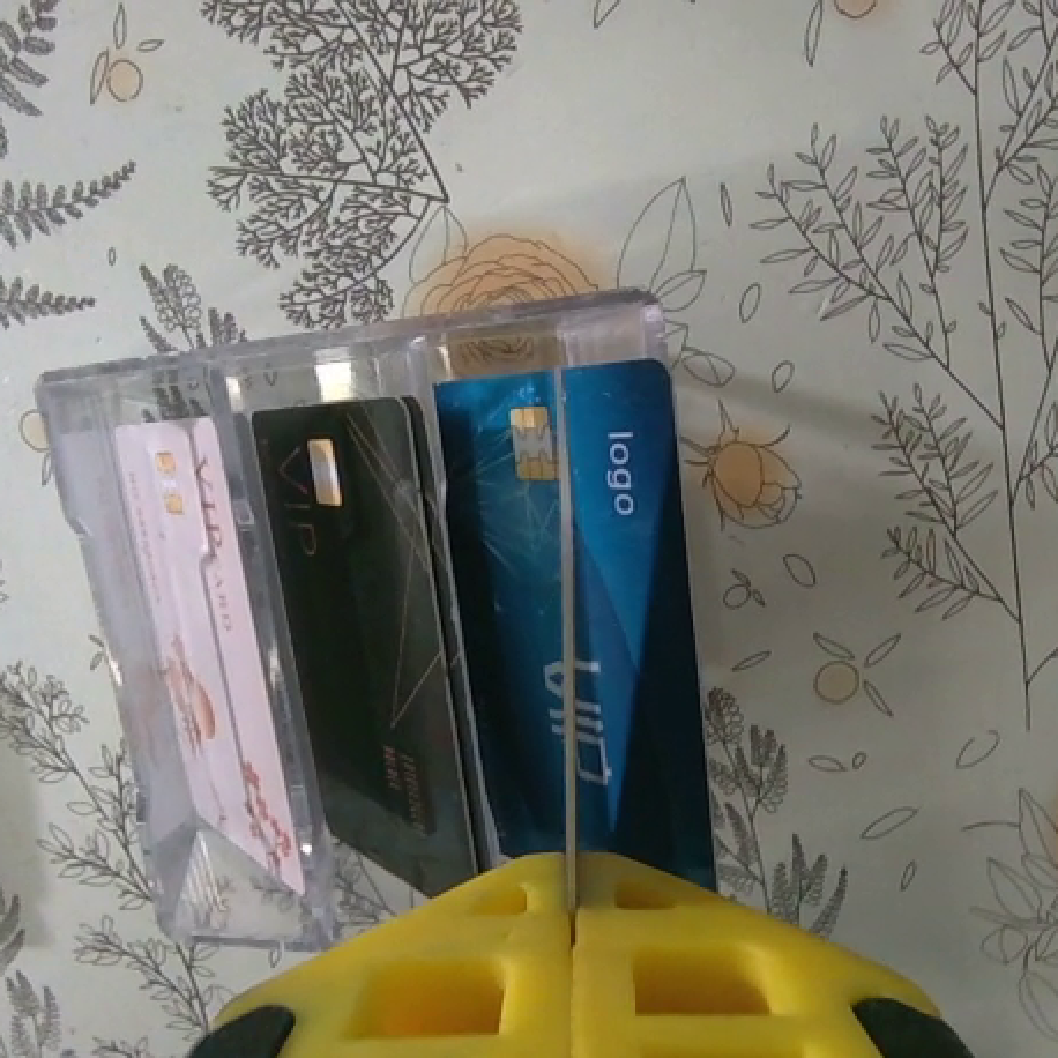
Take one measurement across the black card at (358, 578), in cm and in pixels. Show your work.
Actual size ≈ 8.4 cm
Opposite edges: (335, 402), (398, 873)
Apparent size = √((398 - 335)² + (873 - 402)²) = 475 px
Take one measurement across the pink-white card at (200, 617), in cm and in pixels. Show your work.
Actual size ≈ 8.4 cm
Opposite edges: (162, 423), (247, 854)
Apparent size = √((247 - 162)² + (854 - 423)²) = 439 px
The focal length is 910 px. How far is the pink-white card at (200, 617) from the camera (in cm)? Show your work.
Depth = focal length × actual size / apparent size = 910 × 8.4 / 439 = 17.4 cm
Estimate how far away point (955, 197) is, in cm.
16.9
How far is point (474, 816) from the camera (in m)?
0.139
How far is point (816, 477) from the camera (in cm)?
18.2
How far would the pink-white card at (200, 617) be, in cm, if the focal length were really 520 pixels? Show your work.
Depth = focal length × actual size / apparent size = 520 × 8.4 / 439 = 9.9 cm
